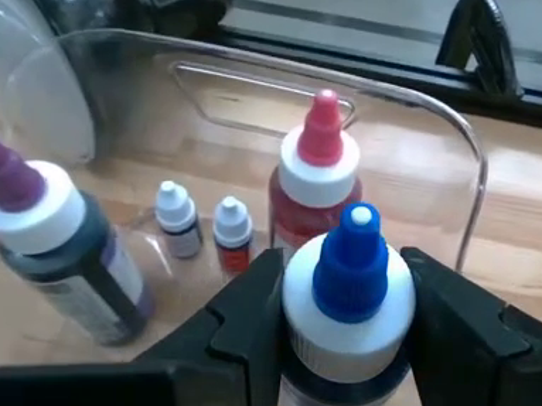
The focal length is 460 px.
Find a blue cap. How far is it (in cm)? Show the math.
Location: (353, 266)
Edge pixels: (319, 262), (387, 262)
Apparent span = 387 - 319 = 68 px
Actual span ≈ 1.2 cm
Distance from the camera = focal length * actual span / apparent span = 460 * 1.2 / 68 = 8.1 cm
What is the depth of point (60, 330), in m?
0.22
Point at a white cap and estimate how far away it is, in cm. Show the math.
Location: (232, 224)
Edge pixels: (214, 222), (251, 222)
Apparent span = 251 - 214 = 37 px
Actual span ≈ 1.7 cm
Distance from the camera = focal length * actual span / apparent span = 460 * 1.7 / 37 = 21.1 cm
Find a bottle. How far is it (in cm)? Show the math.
Location: (62, 251)
Edge pixels: (18, 273), (91, 196)
Apparent span = sqrt((91 - 18)^2 + (273 - 196)^2) = 106 px
Actual span ≈ 3.3 cm
Distance from the camera = focal length * actual span / apparent span = 460 * 3.3 / 106 = 14.3 cm
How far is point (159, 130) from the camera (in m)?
0.29
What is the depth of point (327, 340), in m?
0.09
